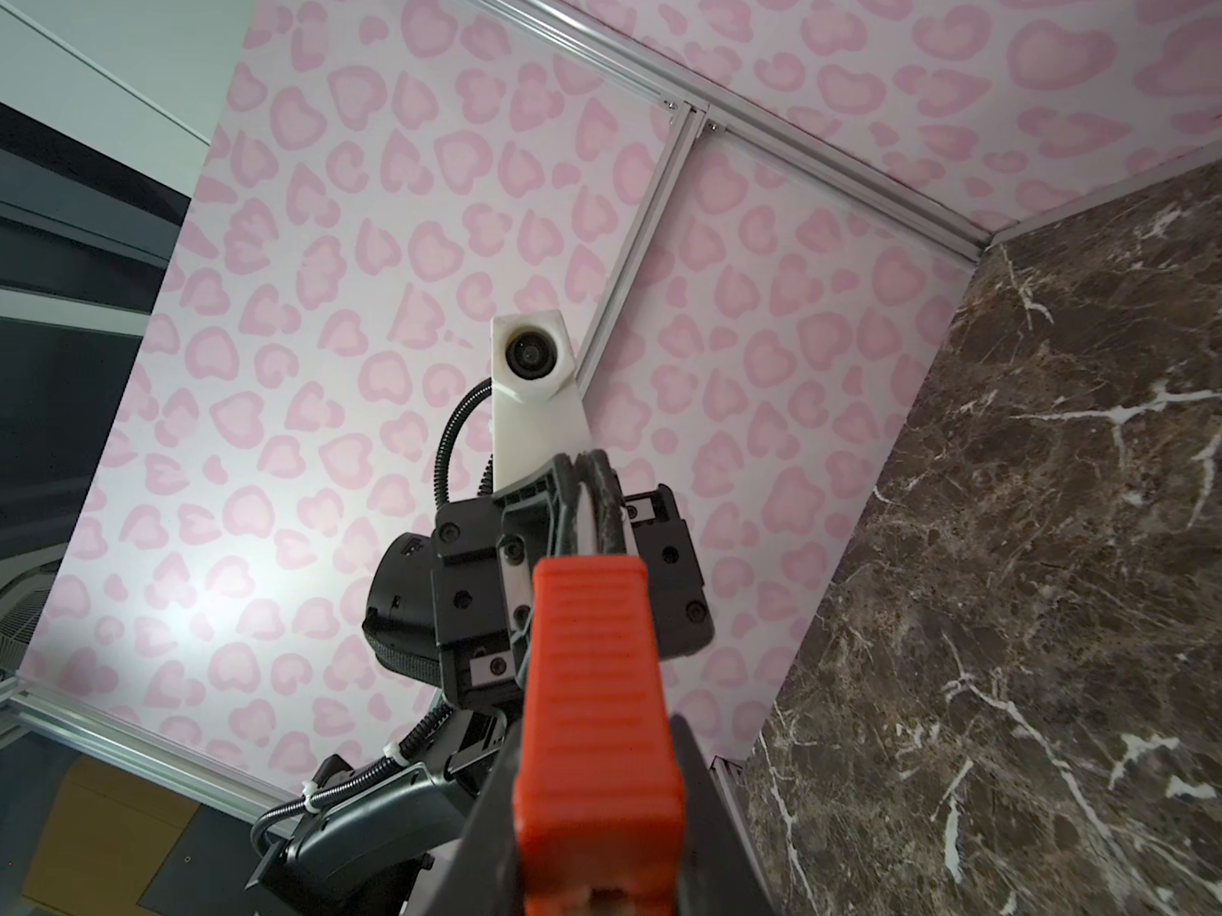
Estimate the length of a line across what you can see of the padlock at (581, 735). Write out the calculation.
Physical size ≈ 2.0 cm
Edges: (522, 735), (670, 735)
Apparent size = 670 - 522 = 148 px
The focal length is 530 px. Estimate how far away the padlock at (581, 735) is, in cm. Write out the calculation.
Distance = focal length * physical size / apparent size = 530 * 2.0 / 148 = 7.2 cm
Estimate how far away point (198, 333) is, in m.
0.693
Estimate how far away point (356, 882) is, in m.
0.356
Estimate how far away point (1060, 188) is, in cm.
54.3
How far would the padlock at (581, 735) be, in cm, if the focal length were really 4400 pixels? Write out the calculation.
Distance = focal length * physical size / apparent size = 4400 * 2.0 / 148 = 59.5 cm
